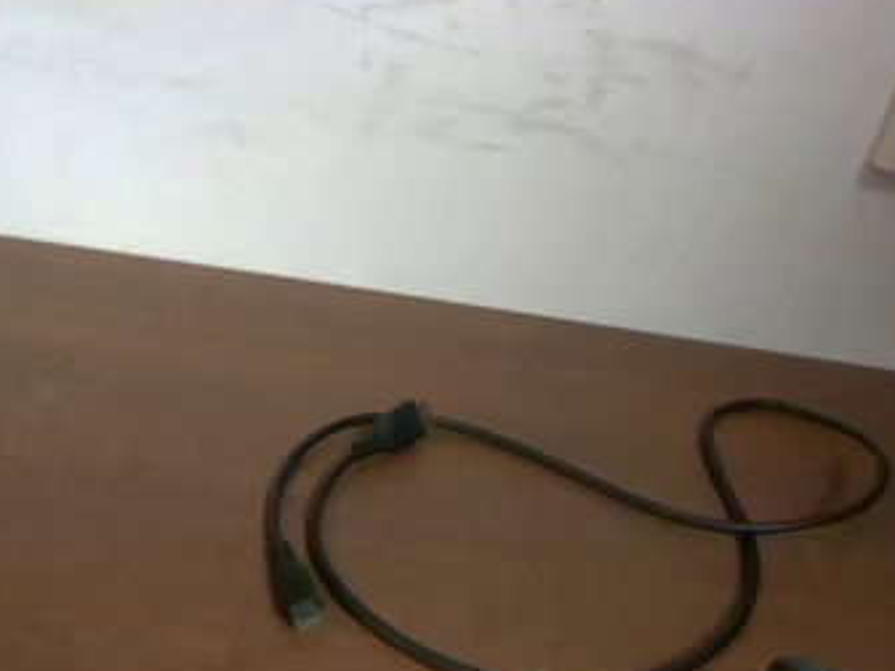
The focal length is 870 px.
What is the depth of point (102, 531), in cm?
36.7
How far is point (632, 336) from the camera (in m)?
0.62
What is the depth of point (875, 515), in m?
0.46
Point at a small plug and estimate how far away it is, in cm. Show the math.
Pixel: (398, 430)
Edge pixels: (351, 451), (428, 413)
Size in pixels = √((428 − 351)² + (451 − 413)²) = 86 px
Physical size ≈ 4.7 cm
Depth = focal length × physical size / size in pixels = 870 × 4.7 / 86 = 47.5 cm
